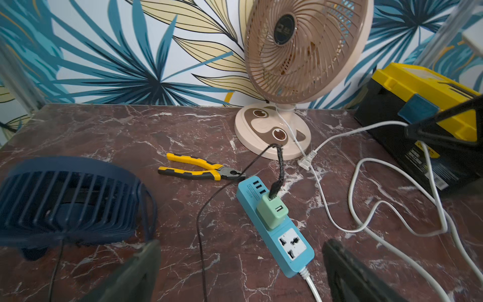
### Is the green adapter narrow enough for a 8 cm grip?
Yes.

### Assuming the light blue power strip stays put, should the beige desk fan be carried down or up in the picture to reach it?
Down.

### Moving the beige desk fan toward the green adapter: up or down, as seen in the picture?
Down.

